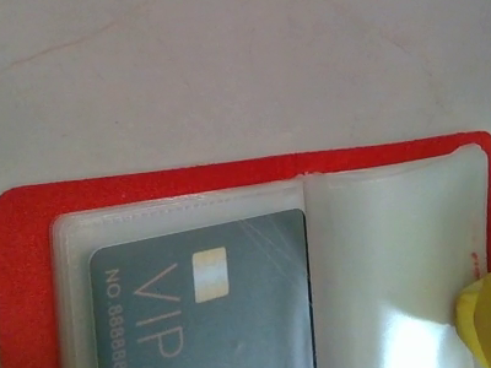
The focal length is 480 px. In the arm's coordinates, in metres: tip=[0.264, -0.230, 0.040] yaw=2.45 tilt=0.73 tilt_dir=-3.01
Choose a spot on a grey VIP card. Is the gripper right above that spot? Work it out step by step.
Grey VIP card: at (200, 318)
Going straight down, the gripper lands at: (193, 280)
Offset right in the picture ≈ 0.002 m
Offset up in the picture ≈ -0.009 m
Picture right, in the arm's axes = (cos(yaw), sin(yaw)) = (cos(2.45), sin(2.45)) = (-0.770, 0.638)
Picture up, in the arm's axes = (-sin(yaw), cos(yaw)) = (-0.638, -0.770)
Move = offset right · picture right + offset up · picture up = 0.002 · (-0.770, 0.638) + (-0.009) · (-0.638, -0.770) = (0.004, 0.008) m
New position = tip + move = (0.264, -0.230) + (0.004, 0.008) = (0.268, -0.222) m
Length of the move = √(0.004² + 0.008²) = 0.009 m
Lined up (within 0.02 m)? 0.009 < 0.02, so yes
